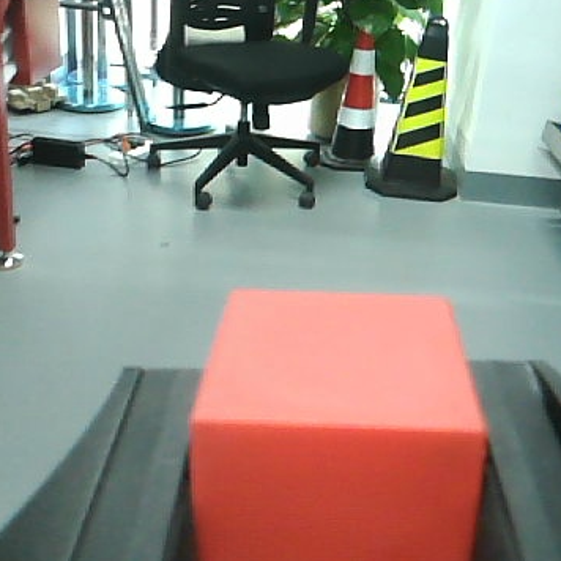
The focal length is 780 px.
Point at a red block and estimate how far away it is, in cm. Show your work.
Pixel: (341, 426)
Endpoints: (191, 449), (486, 449)
Span in the image = 486 - 191 = 295 px
True span ≈ 3.5 cm
Distance = focal length · true span / span in the image = 780 · 3.5 / 295 = 9.3 cm
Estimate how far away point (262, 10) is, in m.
2.869
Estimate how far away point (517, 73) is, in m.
2.655
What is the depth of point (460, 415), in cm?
8.8
